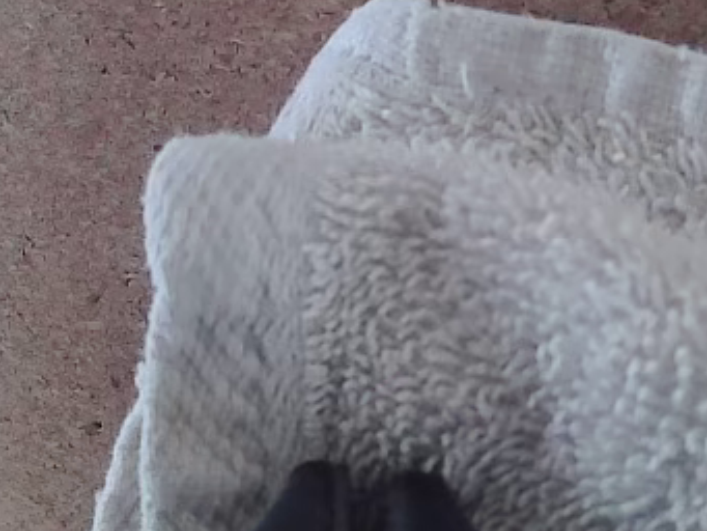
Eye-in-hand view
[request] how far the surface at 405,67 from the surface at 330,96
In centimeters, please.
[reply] 0.9
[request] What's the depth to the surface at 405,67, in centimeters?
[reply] 11.5
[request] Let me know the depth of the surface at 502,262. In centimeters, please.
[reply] 9.7
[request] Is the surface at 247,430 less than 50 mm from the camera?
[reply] no
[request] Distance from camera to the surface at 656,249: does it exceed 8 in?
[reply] no
